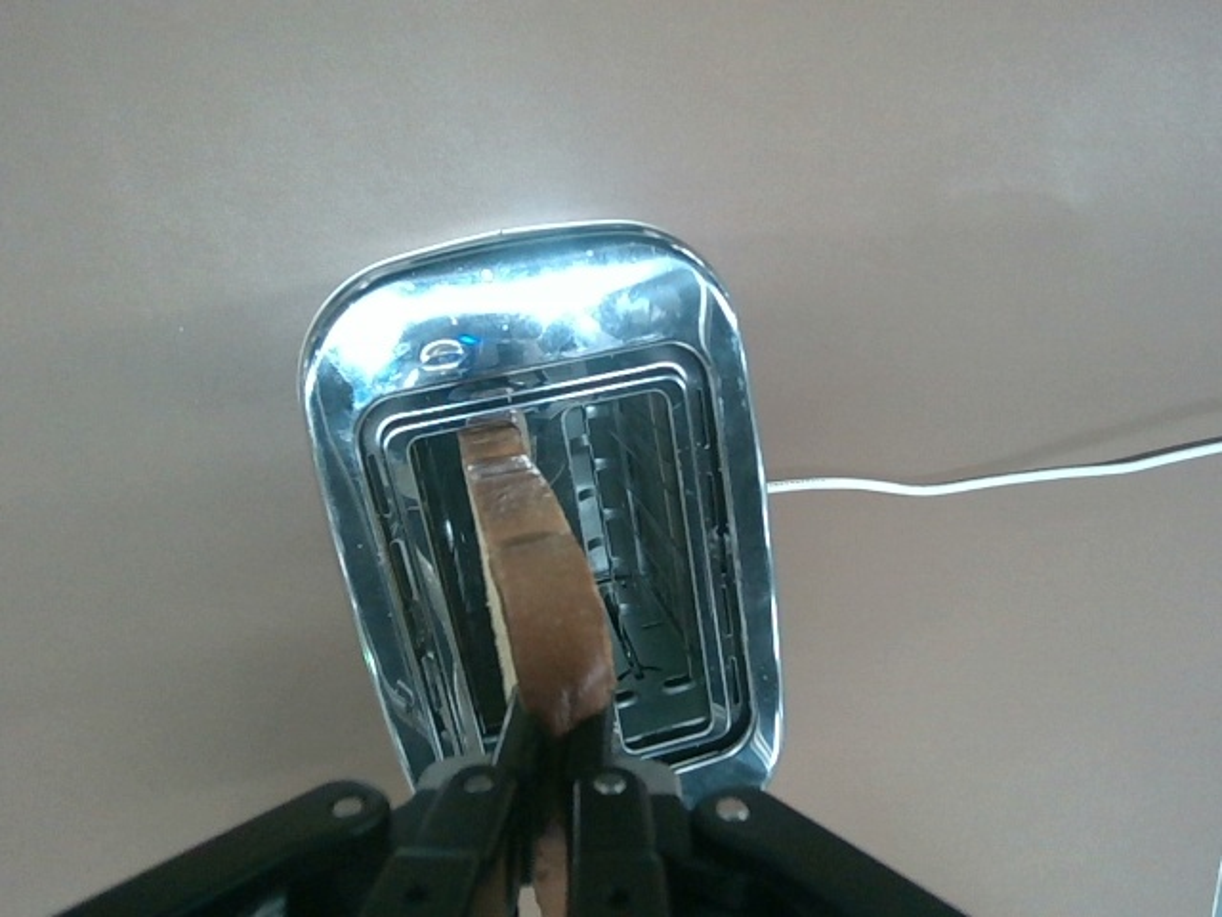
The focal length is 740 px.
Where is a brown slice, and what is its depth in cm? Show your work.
Location: (545, 600)
Opposite edges: (490, 585), (588, 566)
Size in pixels = √((588 − 490)² + (585 − 566)²) = 100 px
Actual size ≈ 2.1 cm
Distance = focal length × actual size ÷ size in pixels = 740 × 2.1 ÷ 100 = 15.5 cm
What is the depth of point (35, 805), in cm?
42.9
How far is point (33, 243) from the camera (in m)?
0.360
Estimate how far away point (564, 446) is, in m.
0.258
